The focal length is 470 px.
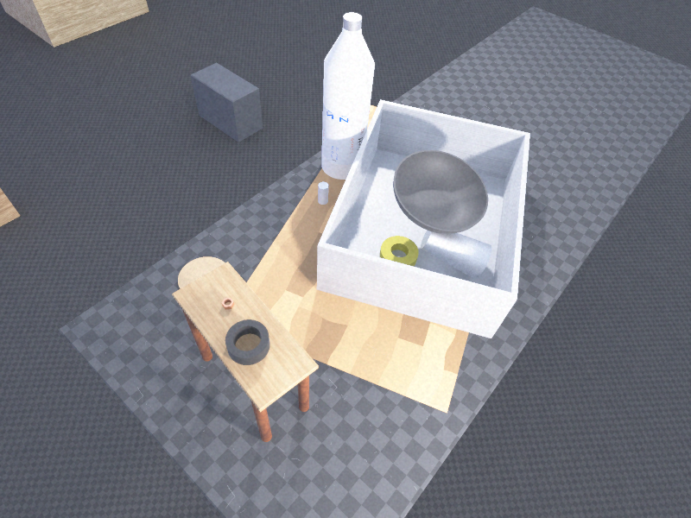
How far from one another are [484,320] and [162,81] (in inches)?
96.63

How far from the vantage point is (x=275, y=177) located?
2171 mm

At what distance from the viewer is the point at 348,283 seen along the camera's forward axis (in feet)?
2.499

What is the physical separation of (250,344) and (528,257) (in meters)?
0.564

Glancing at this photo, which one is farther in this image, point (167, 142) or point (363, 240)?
point (167, 142)

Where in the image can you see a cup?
(459, 251)

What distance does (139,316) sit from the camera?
2.469ft

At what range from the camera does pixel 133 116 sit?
2.379 metres

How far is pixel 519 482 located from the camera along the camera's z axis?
1429 mm

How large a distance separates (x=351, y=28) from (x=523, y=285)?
0.525 m

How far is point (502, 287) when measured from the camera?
0.747 m

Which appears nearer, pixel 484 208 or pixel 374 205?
pixel 484 208

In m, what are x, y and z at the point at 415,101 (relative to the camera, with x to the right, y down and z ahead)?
(0.171, -0.389, 1.157)

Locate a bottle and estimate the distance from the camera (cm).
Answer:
(345, 97), 81.9 cm

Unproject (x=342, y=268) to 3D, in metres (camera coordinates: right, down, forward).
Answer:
(-0.005, 0.014, 0.734)

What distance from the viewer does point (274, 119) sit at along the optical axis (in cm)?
243.1

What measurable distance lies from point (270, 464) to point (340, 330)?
225 millimetres

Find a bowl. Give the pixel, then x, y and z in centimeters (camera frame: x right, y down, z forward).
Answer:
(440,192), at (16.8, -11.9, 83.6)

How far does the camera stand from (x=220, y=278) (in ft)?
2.007

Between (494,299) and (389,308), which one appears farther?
(389,308)
